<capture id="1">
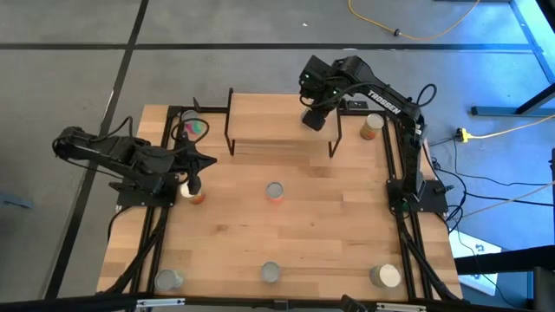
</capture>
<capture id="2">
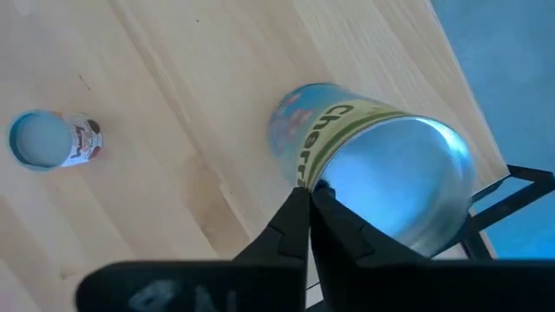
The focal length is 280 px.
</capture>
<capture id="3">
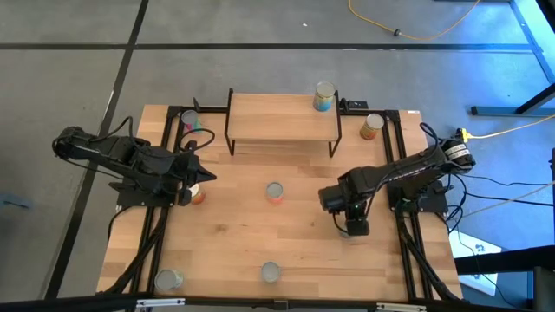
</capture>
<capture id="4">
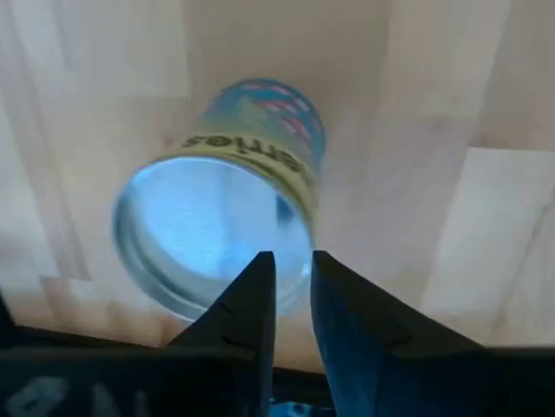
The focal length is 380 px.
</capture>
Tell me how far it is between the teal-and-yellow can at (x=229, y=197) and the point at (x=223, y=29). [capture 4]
About 10.5 centimeters
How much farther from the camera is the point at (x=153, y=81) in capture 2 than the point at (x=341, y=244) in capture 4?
10.9 centimeters
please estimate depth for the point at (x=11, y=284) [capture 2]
About 35.6 centimeters
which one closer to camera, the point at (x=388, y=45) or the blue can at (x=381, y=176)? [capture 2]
The blue can at (x=381, y=176)
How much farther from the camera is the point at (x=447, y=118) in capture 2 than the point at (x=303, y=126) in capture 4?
4.7 centimeters
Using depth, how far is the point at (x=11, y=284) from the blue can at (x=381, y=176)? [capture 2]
About 47.9 centimeters
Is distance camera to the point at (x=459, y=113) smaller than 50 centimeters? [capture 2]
Yep
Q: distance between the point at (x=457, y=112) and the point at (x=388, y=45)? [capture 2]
About 7.2 centimeters
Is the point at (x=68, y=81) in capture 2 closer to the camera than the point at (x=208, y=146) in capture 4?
Nope
